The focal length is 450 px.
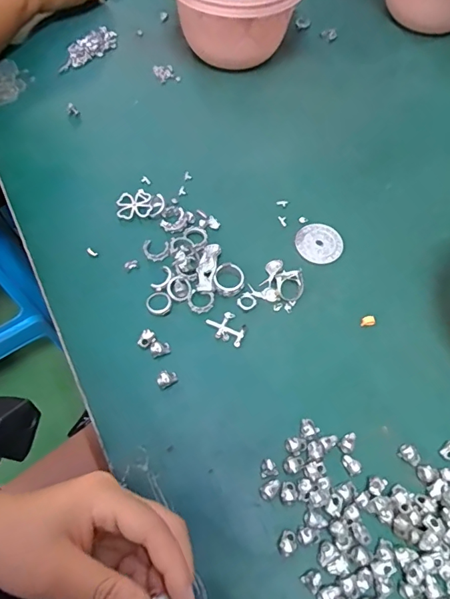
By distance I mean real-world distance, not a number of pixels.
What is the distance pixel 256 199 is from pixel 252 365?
6.57 inches

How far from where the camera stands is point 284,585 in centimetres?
29.1

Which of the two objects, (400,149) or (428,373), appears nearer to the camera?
(428,373)

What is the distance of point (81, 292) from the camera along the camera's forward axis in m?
0.39

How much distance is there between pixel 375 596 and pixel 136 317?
0.26 meters

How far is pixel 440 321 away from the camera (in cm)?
38.2

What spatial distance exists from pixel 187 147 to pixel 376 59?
0.26 m

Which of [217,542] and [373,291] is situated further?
[373,291]

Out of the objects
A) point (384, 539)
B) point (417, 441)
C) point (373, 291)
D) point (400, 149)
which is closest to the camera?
point (384, 539)

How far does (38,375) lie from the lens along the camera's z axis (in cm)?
108.0

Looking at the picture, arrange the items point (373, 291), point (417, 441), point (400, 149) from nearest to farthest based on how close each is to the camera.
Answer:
1. point (417, 441)
2. point (373, 291)
3. point (400, 149)

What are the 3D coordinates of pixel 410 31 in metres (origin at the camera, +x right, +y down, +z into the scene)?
(0.229, -0.330, 0.560)

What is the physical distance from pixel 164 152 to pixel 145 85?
100 mm

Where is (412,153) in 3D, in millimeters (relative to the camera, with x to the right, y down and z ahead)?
(196, -153, 476)

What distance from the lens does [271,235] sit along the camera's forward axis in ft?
1.38

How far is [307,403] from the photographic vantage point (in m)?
0.35

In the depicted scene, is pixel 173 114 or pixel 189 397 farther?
pixel 173 114

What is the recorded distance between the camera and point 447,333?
376mm

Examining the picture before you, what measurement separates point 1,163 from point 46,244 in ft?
0.37

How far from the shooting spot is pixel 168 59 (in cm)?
52.6

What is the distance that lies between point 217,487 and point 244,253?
197mm

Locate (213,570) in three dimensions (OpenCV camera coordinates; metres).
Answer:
(-0.007, 0.177, 0.296)

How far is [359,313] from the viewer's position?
1.267 feet
